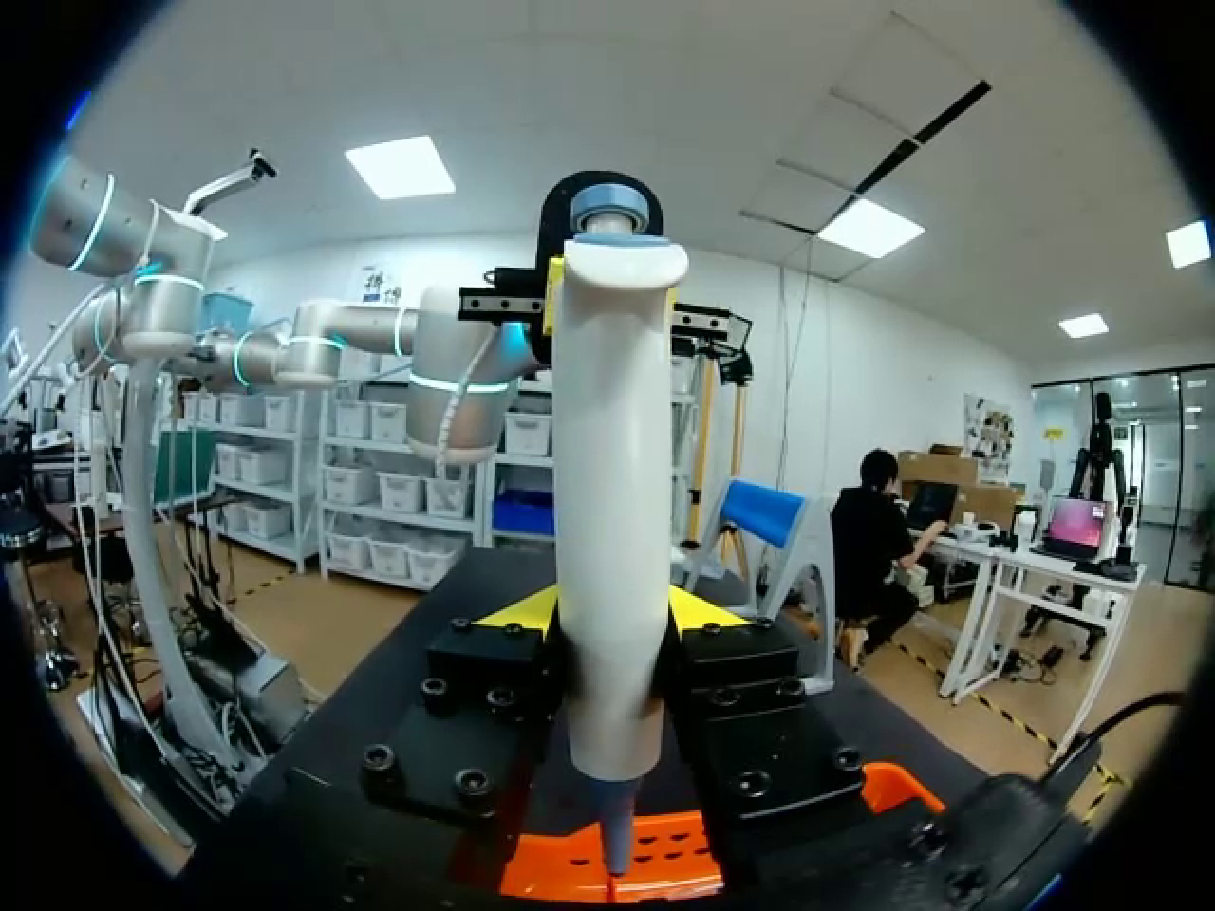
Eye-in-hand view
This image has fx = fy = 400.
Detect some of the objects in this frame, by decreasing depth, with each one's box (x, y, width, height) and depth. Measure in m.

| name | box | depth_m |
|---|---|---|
| cardboard box | [898, 452, 80, 32] | 2.680 |
| white storage bin | [505, 412, 47, 45] | 2.207 |
| white storage bin | [425, 478, 46, 40] | 2.206 |
| white storage bin | [378, 473, 47, 41] | 2.152 |
| white storage bin | [334, 400, 36, 38] | 2.147 |
| white storage bin | [368, 402, 38, 42] | 2.131 |
| white storage bin | [408, 535, 57, 53] | 2.078 |
| white storage bin | [325, 465, 53, 40] | 2.070 |
| white storage bin | [327, 531, 43, 40] | 2.053 |
| white storage bin | [264, 395, 32, 38] | 2.013 |
| laptop | [907, 482, 52, 49] | 1.712 |
| blue and white chair | [683, 478, 152, 217] | 0.408 |

